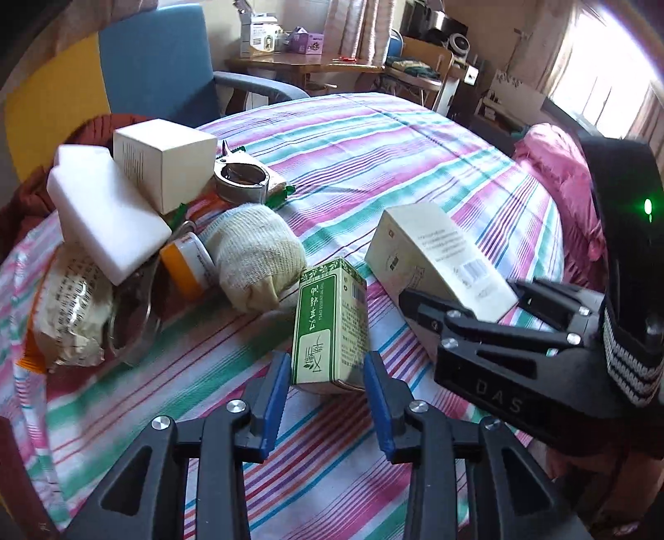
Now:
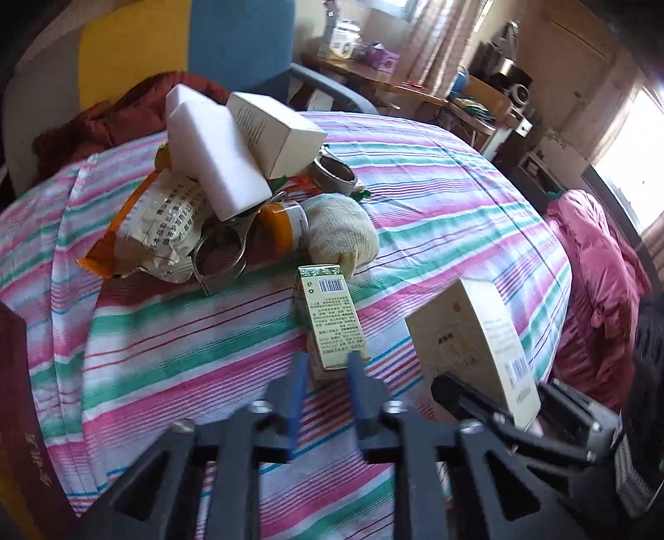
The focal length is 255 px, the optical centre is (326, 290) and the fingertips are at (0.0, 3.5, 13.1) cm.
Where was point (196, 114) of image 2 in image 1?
[66, 176]
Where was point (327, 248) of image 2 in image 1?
[235, 281]
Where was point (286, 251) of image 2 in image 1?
[195, 295]
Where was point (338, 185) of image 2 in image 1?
[245, 193]
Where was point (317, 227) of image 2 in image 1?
[222, 256]
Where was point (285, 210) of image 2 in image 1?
[179, 250]
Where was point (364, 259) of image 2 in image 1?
[286, 281]
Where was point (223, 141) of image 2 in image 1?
[101, 193]
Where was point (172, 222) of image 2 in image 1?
[67, 305]
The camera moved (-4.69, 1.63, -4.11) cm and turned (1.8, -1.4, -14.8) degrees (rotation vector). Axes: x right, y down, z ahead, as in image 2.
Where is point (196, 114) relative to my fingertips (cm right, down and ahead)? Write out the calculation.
Match in image 1: (66, 176)
Lens distortion: too large to triangulate
Estimated depth: about 12.9 cm
Right of the camera: about -9.0 cm
Down from the camera: about -12.2 cm
Offset = (right, down, depth) - fingertips = (-9.0, -12.2, 12.9) - (0.0, 3.5, 13.1) = (-9.0, -15.7, -0.2) cm
Between the fingers? no
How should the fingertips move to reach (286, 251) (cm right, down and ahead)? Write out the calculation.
Match in image 1: (195, 295)
Lens distortion: too large to triangulate
Estimated depth: about 18.8 cm
Right of the camera = (x - centre x) * depth / focal length = (286 - 326) * 18.8 / 255 = -2.9 cm
Down from the camera = (y - centre y) * depth / focal length = (251 - 290) * 18.8 / 255 = -2.9 cm
Offset = (right, down, depth) - fingertips = (-2.9, -2.9, 18.8) - (0.0, 3.5, 13.1) = (-2.9, -6.4, 5.7) cm
Between the fingers? no
